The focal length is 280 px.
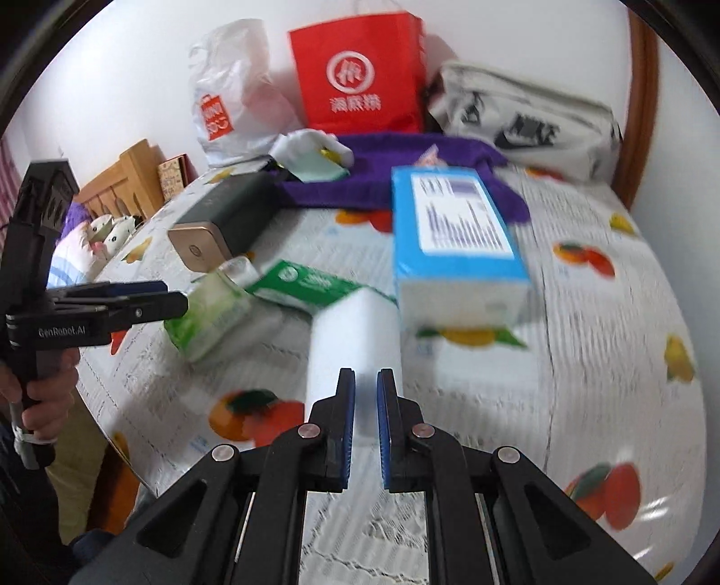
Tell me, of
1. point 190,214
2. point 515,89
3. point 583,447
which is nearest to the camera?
point 583,447

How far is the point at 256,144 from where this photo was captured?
0.463 m

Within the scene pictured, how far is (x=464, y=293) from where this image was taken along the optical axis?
16.5cm

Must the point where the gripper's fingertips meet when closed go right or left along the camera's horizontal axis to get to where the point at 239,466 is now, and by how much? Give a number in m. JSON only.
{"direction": "left", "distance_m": 0.036}

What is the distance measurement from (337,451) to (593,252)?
1.102 ft

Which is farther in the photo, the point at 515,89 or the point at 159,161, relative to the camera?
the point at 159,161

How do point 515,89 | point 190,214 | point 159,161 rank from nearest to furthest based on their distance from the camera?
point 190,214, point 515,89, point 159,161

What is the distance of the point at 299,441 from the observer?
70mm

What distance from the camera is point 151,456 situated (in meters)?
0.142

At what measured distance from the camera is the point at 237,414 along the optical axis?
170 millimetres

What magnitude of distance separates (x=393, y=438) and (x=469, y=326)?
0.455 ft

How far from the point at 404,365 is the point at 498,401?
0.224ft

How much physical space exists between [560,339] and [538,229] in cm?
15.3

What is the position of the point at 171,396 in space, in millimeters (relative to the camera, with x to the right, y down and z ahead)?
(-160, 74, 177)

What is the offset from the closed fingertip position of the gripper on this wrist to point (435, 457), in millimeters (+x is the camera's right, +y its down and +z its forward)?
(17, 3, -66)

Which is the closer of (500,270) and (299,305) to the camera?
(500,270)

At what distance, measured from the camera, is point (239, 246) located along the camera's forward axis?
26.7 cm

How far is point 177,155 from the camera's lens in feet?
2.316

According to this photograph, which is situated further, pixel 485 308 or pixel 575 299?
pixel 575 299

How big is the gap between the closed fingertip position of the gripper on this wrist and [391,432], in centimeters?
5.3

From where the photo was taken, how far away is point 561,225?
27.3 cm

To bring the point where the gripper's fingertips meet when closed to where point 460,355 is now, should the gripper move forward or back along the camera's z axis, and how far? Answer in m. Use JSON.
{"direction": "forward", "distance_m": 0.054}

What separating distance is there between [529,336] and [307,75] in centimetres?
55.5

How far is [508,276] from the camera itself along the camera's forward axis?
154 mm

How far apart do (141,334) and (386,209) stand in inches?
12.03

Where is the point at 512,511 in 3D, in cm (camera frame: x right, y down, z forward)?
(3.3, 4.6, 4.3)

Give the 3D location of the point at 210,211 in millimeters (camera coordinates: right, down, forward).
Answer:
(-160, -97, 241)
